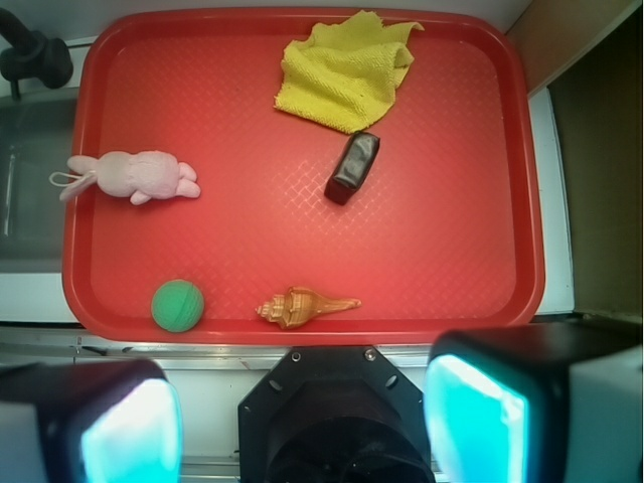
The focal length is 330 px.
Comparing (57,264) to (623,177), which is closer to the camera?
(623,177)

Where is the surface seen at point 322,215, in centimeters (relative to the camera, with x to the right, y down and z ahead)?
(1.4, -2.6, 28.6)

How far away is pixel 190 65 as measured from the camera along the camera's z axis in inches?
11.67

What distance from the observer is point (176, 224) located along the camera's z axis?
0.28 metres

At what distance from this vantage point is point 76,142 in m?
0.28

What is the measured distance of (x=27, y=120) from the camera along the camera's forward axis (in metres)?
0.30

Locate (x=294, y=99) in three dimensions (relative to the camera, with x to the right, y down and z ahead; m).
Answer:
(-0.010, -0.130, 0.291)

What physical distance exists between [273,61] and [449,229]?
21.9 centimetres

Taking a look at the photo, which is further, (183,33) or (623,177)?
(183,33)

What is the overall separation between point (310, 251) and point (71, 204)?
0.21 metres

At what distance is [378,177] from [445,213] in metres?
0.07

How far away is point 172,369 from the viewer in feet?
0.91

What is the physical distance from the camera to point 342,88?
28.6cm

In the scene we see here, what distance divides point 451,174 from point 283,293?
7.09 inches

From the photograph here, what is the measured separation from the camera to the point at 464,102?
295 millimetres

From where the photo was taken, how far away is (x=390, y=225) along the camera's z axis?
28.6 cm

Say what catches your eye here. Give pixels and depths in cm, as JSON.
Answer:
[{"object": "pink bunny", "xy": [136, 174], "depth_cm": 25.0}, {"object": "red tray", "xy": [302, 252], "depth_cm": 28.4}, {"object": "shell", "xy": [302, 306], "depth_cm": 25.5}, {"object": "black block", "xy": [353, 167], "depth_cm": 25.6}, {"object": "green ball", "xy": [178, 304], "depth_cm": 24.9}, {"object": "yellow cloth", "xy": [345, 68], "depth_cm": 28.6}]

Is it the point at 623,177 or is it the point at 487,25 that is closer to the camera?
the point at 623,177
